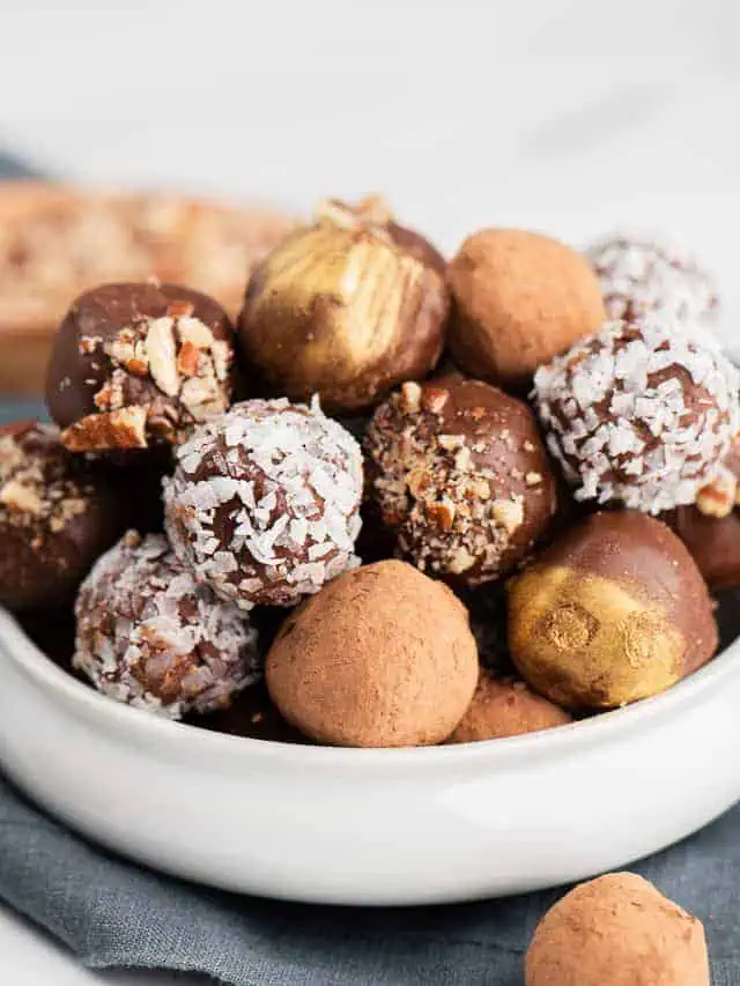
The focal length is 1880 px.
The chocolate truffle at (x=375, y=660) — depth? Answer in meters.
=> The depth is 0.274 meters.
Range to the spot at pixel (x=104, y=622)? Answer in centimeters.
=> Roughly 29.1 centimeters from the viewpoint.
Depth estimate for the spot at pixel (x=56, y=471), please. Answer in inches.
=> About 12.1 inches from the camera.
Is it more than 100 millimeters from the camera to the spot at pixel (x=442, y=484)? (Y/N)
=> Y
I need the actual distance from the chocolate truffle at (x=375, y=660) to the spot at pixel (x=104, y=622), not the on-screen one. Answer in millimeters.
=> Close to 45 millimeters.
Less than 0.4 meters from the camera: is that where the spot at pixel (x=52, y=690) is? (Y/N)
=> Y
